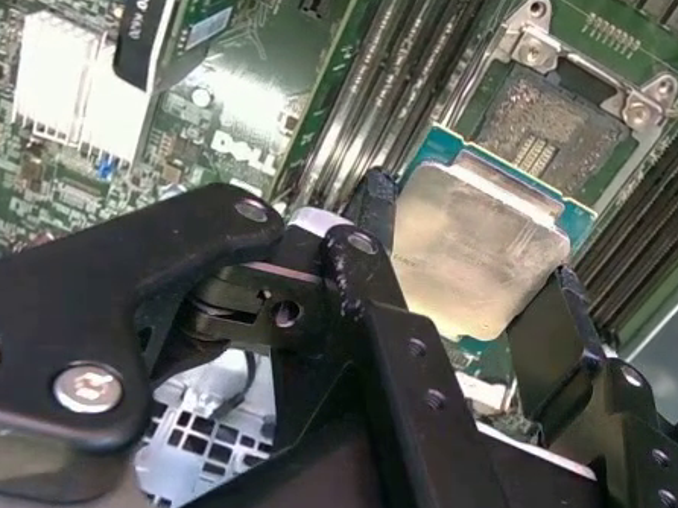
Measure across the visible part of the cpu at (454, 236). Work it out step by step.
Real span ≈ 4.2 cm
Edge pixels: (395, 202), (540, 286)
Span in pixels = √((540 - 395)² + (286 - 202)²) = 168 px
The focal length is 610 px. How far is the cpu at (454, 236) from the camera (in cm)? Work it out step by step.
Depth = focal length × real span / span in pixels = 610 × 4.2 / 168 = 15.2 cm
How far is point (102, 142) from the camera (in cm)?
22.5
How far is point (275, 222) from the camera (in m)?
0.10
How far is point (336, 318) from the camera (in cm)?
9.8
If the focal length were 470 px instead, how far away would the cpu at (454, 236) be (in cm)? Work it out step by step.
Depth = focal length × real span / span in pixels = 470 × 4.2 / 168 = 11.8 cm
